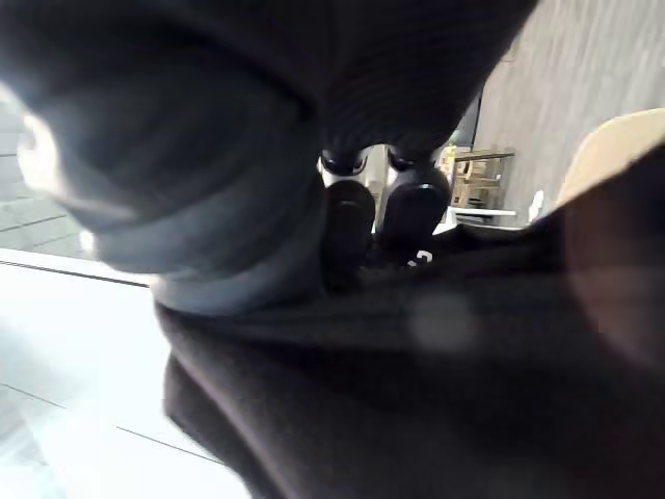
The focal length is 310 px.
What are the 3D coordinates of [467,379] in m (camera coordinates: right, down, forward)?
(0.029, 0.024, 0.065)

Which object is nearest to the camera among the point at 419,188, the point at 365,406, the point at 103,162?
the point at 103,162

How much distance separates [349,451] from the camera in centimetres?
6.0

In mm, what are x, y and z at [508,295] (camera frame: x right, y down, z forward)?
(43, 7, 75)

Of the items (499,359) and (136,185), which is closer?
(136,185)

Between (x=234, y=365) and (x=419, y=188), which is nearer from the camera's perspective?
(x=234, y=365)

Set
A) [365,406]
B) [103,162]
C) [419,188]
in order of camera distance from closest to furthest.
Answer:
[103,162], [365,406], [419,188]

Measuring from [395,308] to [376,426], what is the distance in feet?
0.081

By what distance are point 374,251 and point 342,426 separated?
0.225 ft

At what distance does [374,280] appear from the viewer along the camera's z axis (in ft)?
0.298

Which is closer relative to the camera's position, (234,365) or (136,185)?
(136,185)

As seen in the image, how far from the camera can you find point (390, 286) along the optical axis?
0.079 m

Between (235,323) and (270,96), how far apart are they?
0.153ft

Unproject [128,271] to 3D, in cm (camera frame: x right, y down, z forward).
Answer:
(-3.8, 0.1, 6.1)

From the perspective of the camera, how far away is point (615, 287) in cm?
7.0

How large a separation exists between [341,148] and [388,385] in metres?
0.058

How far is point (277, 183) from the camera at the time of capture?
0.053 meters

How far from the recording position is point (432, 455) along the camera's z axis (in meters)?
0.061

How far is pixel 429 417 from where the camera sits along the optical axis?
63 mm

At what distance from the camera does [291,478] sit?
63 millimetres

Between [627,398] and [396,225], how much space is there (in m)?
0.072

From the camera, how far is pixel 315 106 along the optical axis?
55 mm
